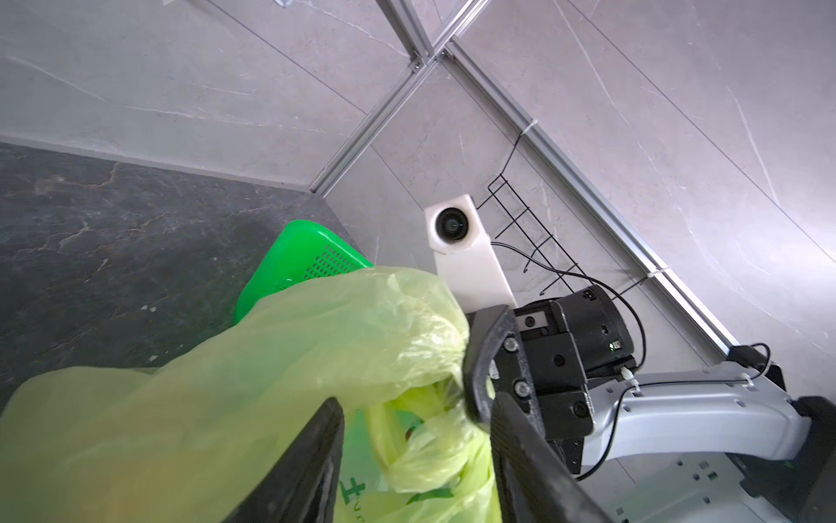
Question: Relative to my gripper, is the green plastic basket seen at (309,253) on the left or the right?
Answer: I'd say left.

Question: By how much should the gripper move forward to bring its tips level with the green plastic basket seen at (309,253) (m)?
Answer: 0.356 m forward.

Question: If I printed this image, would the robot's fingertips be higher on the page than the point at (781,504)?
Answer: Yes.

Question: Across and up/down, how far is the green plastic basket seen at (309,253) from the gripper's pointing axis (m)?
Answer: Shift 0.173 m left and 0.128 m down.

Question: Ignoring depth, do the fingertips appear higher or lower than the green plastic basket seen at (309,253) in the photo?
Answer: In the photo, the fingertips appear lower than the green plastic basket seen at (309,253).

